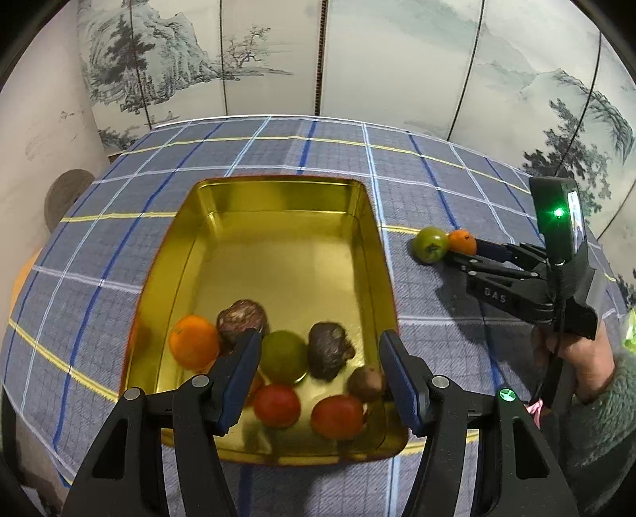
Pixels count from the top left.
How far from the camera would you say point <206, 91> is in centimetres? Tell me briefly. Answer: Somewhere near 81.1 cm.
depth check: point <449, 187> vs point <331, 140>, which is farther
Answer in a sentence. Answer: It would be point <331, 140>.
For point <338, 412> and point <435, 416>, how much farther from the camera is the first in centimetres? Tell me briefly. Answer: About 6.8 cm.
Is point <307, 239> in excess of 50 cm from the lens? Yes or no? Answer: no
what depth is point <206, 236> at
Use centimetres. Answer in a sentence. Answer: Point <206, 236> sits about 23.8 cm away.
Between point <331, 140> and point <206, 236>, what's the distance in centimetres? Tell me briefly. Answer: Straight line: 28.2 cm.
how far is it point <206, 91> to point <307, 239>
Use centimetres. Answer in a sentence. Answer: The distance is about 109.1 cm.
